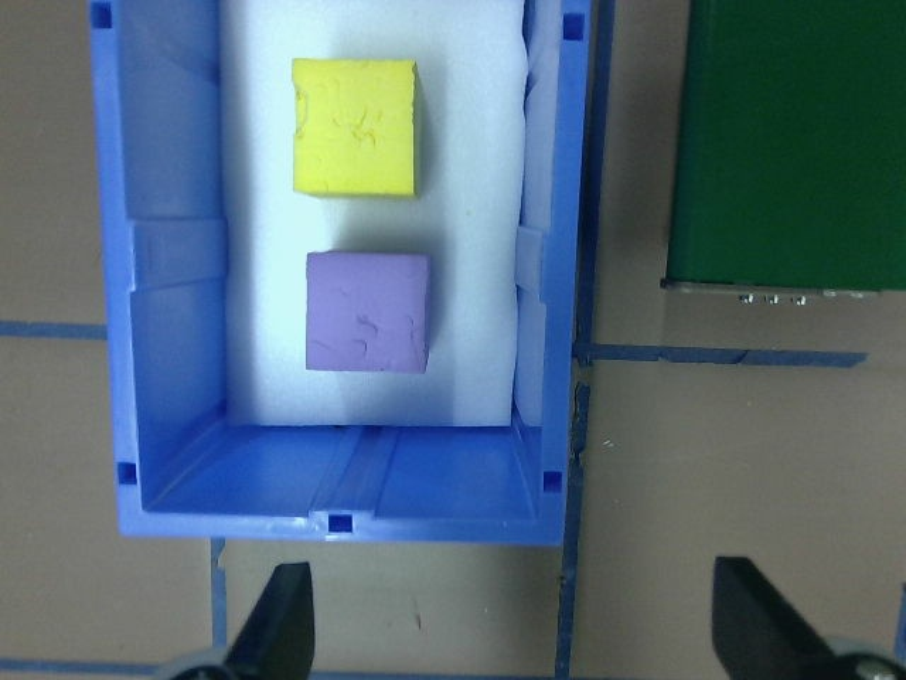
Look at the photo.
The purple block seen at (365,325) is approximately 59 millimetres in width.
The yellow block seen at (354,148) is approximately 56 millimetres in width.
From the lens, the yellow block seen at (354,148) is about 316 millimetres away.
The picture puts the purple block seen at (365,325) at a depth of 329 millimetres.
